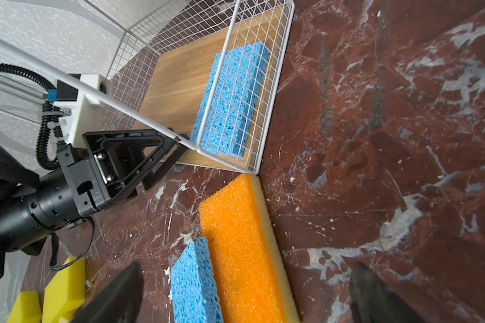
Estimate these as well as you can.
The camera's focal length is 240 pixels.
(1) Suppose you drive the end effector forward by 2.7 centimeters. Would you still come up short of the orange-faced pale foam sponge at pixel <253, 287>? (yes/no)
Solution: Yes
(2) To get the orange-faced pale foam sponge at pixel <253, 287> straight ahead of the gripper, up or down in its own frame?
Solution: Down
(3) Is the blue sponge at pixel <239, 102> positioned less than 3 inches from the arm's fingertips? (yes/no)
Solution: No
